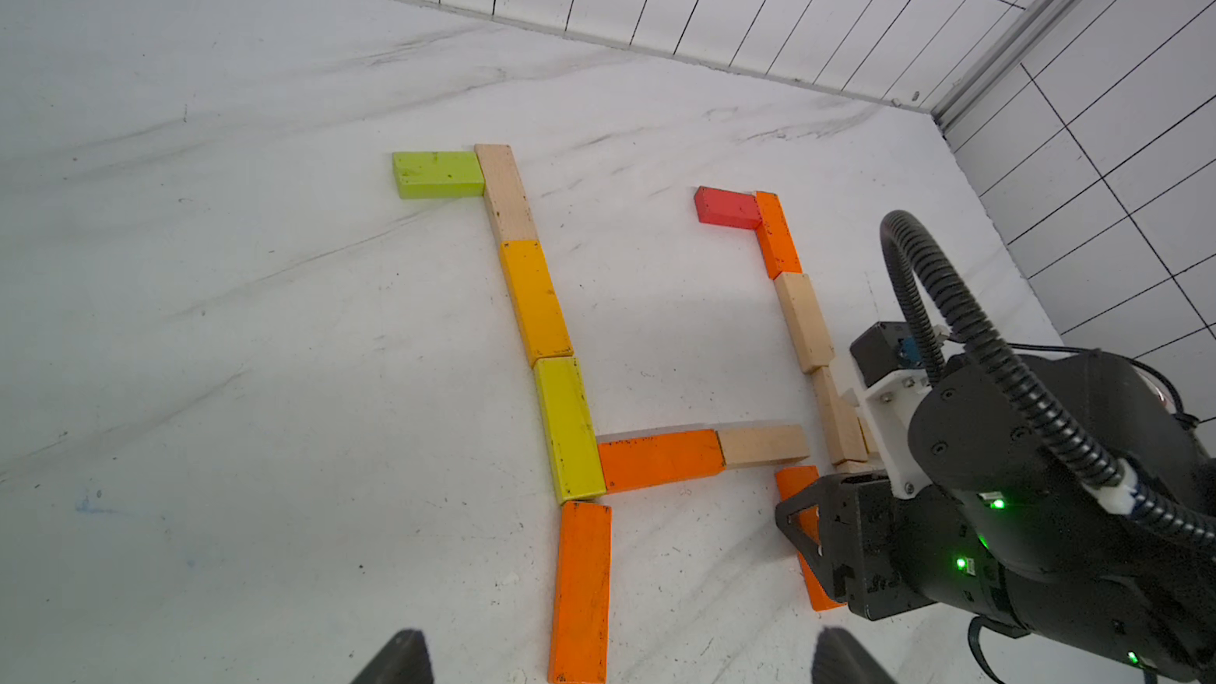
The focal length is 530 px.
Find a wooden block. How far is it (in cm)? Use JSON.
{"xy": [510, 212], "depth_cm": 38.7}
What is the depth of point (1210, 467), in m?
0.185
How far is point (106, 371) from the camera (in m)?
0.270
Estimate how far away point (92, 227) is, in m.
0.296
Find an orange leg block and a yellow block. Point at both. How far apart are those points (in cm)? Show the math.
Orange leg block: pixel (582, 581), depth ≈ 29.6 cm
Yellow block: pixel (557, 370), depth ≈ 34.6 cm
Offset across the image ≈ 11.1 cm
Depth offset = 34.6 − 29.6 = 5.0 cm
Straight-line distance = √(offset across the image² + depth offset²) = √(11.1² + 5.0²) = 12.2 cm
